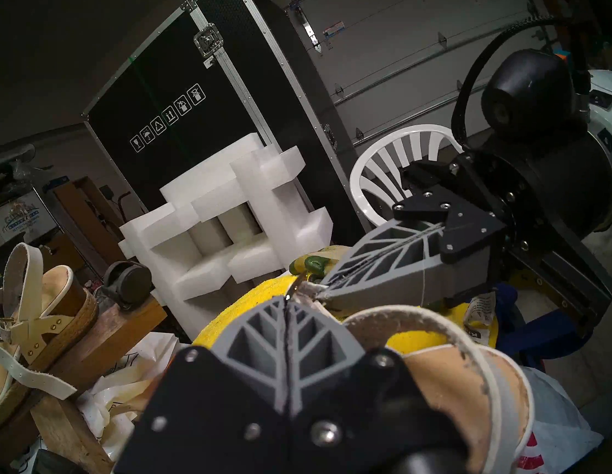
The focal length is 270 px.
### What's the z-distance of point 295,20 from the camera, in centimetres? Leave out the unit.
247.2

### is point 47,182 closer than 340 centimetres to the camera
Yes.

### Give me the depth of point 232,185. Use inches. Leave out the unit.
33.0

